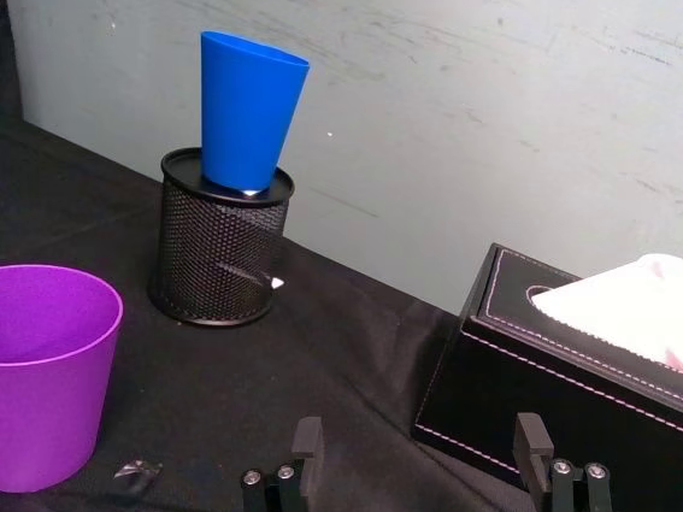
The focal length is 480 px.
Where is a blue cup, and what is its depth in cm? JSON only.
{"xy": [253, 81], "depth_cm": 25.8}
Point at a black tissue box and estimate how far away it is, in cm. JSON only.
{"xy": [681, 439], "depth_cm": 24.4}
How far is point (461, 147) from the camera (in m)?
0.638
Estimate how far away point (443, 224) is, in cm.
68.8
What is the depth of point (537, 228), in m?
0.644
